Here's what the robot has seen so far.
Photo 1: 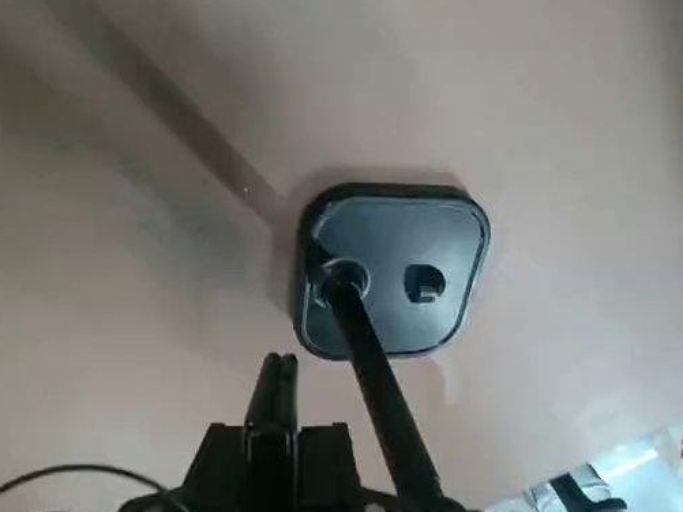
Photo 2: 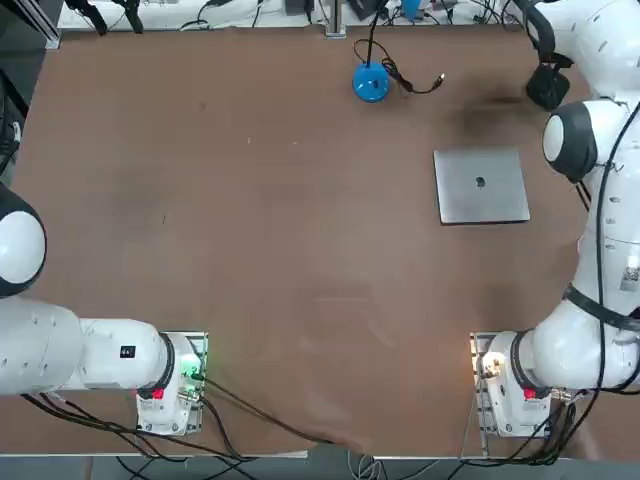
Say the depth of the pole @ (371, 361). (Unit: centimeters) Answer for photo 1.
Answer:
roughly 27.0 cm
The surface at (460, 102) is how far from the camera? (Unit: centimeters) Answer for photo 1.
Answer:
roughly 30.0 cm
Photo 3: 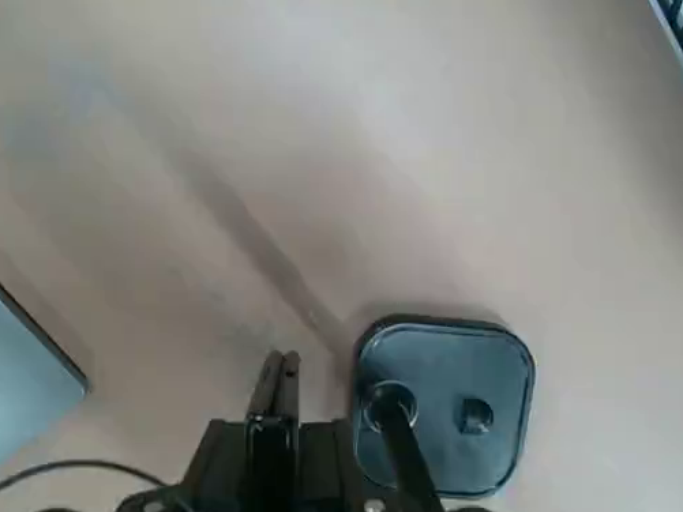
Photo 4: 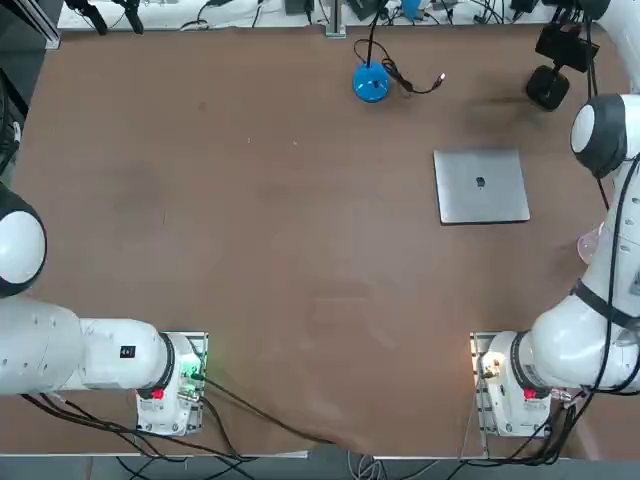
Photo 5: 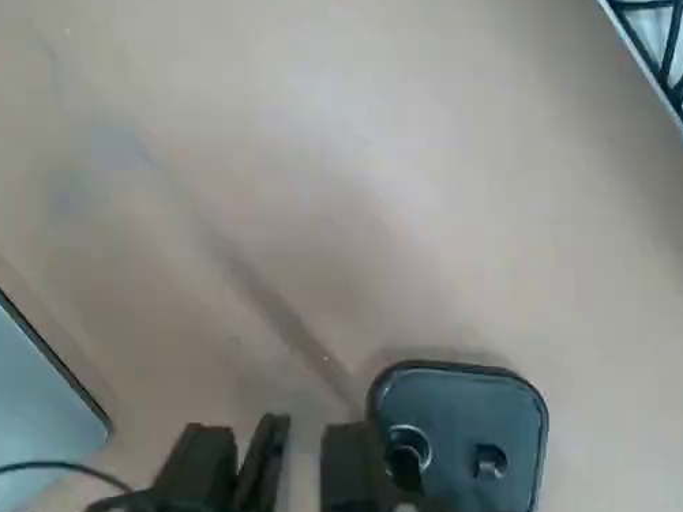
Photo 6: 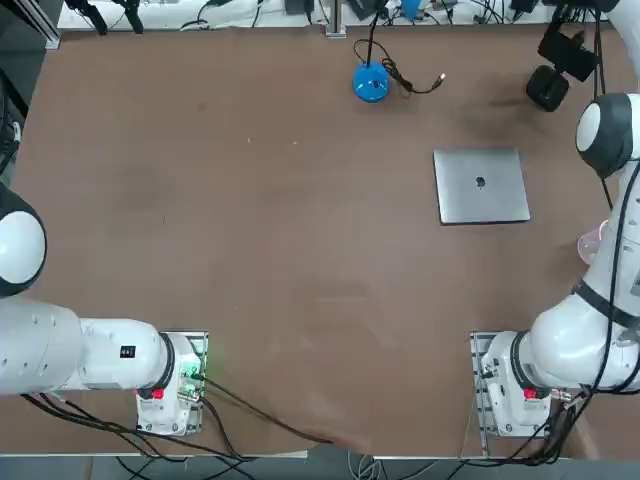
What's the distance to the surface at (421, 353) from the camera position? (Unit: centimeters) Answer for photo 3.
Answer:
roughly 35.1 cm
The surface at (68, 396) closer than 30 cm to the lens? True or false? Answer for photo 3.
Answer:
false
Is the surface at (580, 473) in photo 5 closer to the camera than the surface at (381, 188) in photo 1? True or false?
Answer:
false
